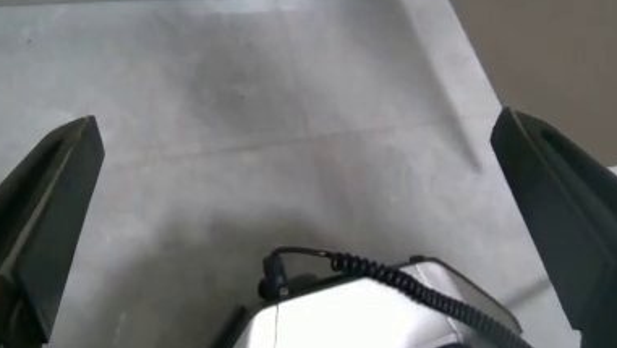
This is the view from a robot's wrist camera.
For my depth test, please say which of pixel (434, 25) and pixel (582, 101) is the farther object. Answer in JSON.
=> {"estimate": "pixel (434, 25)"}
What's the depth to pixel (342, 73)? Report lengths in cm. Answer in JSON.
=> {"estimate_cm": 89.9}
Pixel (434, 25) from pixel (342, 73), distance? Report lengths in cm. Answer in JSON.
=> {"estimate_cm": 22.5}
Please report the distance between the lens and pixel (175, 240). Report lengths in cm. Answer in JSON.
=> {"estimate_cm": 74.8}
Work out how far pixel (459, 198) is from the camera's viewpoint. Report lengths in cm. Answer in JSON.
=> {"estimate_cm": 93.8}
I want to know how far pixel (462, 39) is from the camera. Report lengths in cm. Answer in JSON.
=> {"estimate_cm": 100.8}
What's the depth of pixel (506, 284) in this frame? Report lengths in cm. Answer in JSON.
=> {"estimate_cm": 93.6}
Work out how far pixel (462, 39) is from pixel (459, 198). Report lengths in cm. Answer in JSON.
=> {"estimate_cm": 30.4}
